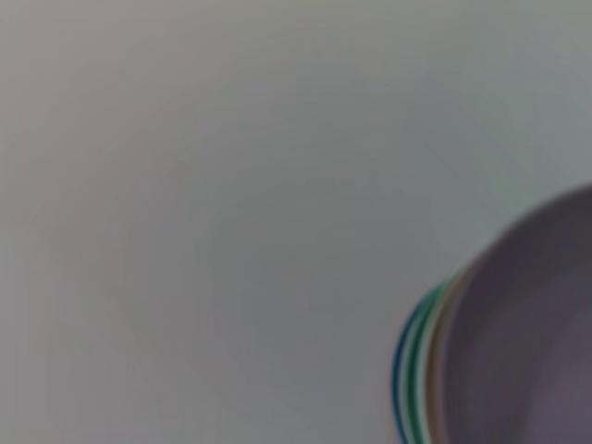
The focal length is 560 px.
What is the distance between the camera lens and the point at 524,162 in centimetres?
49.9

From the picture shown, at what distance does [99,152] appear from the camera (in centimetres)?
52.6

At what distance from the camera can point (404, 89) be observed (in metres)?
0.518

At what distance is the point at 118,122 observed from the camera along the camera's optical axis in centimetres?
53.0

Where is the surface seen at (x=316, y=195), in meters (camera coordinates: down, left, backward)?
(-0.026, -0.024, -0.502)

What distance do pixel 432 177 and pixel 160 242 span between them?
0.817ft

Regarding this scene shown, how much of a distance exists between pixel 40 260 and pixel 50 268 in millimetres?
13

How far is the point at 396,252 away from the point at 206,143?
19.8 centimetres

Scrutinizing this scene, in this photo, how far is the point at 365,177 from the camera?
50.2 cm

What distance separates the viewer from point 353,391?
0.469m

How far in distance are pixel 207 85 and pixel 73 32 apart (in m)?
0.144

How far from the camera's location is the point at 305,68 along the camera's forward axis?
1.723 feet

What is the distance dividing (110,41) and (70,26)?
44 millimetres

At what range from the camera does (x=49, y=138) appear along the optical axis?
0.533 m

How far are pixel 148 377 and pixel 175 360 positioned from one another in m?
0.027

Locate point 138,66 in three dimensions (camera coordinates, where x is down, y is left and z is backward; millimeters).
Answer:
(-150, 144, -538)

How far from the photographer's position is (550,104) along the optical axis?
50.9cm

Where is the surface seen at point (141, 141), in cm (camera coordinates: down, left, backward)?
(-7.7, 13.7, -52.5)
